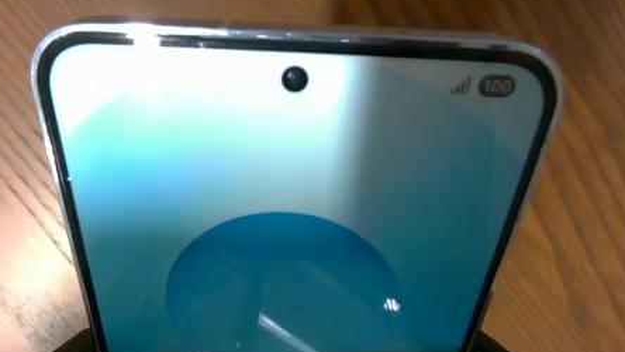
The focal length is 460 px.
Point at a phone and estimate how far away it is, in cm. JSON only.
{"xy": [293, 165], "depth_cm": 6.9}
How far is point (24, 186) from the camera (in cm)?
22.4
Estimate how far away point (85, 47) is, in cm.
6.2
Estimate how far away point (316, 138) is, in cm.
6.7
